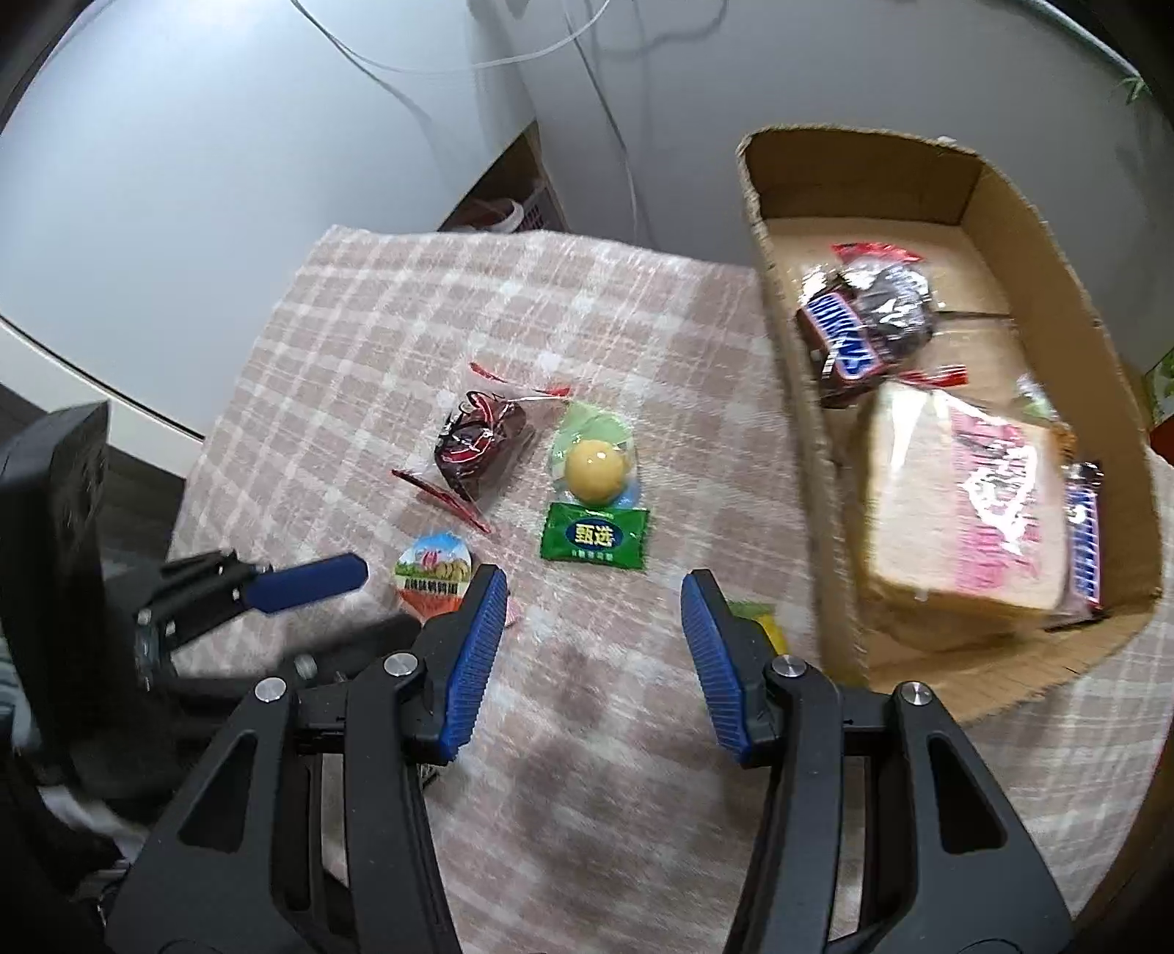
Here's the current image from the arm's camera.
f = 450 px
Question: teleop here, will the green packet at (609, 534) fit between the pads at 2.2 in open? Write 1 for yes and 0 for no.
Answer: 1

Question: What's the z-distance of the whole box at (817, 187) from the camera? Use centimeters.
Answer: The z-distance from the camera to the whole box at (817, 187) is 19.7 cm.

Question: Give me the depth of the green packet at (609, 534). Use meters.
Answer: In this image, the depth of the green packet at (609, 534) is roughly 0.183 m.

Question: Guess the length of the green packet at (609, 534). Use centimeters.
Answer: In real life, the green packet at (609, 534) is about 4.3 cm long.

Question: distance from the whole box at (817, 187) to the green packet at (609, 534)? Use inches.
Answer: The distance separating the whole box at (817, 187) and the green packet at (609, 534) is roughly 8.7 in.

